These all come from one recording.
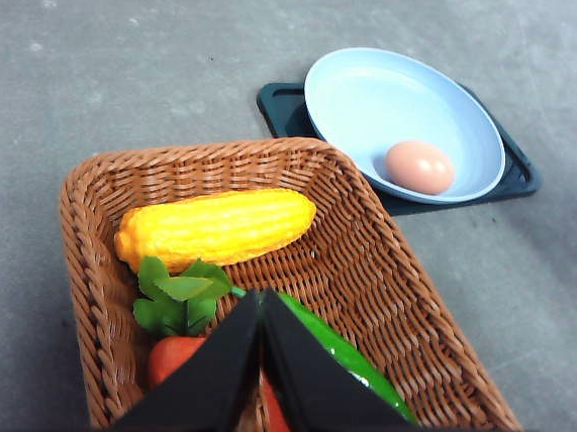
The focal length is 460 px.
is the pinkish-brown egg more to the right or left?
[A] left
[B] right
[B] right
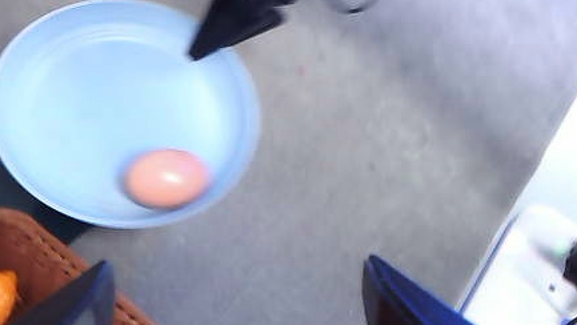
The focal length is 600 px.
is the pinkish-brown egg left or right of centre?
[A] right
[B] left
[B] left
